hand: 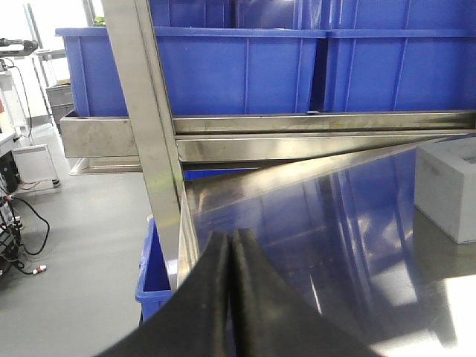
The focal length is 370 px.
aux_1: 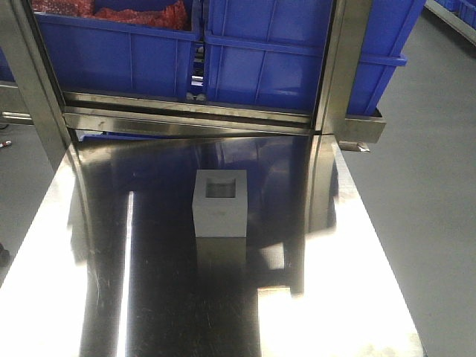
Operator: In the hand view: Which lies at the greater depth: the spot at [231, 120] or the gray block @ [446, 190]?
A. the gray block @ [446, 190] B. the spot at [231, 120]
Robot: B.
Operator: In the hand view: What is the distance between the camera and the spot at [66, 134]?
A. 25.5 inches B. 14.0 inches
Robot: A.
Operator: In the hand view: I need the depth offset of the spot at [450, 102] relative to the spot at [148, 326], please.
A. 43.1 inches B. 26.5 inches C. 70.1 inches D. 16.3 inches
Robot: B.
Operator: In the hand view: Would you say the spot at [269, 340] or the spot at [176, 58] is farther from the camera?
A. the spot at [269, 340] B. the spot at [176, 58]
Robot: B.
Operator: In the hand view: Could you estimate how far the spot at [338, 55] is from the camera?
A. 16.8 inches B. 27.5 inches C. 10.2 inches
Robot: B.
